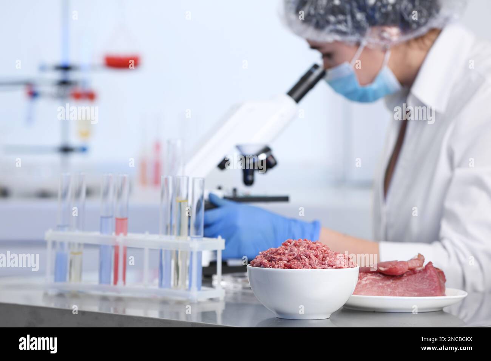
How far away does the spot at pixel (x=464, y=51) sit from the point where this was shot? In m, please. Looks like 1.616 m.
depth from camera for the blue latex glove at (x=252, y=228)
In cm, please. Somewhere near 139.0 cm.
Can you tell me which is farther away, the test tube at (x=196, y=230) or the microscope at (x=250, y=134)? the microscope
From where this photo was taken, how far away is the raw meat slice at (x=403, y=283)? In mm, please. The raw meat slice at (x=403, y=283) sits about 1082 mm away.
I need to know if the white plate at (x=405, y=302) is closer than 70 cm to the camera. No
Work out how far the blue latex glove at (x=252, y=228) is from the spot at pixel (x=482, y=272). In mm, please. I get 380 mm.
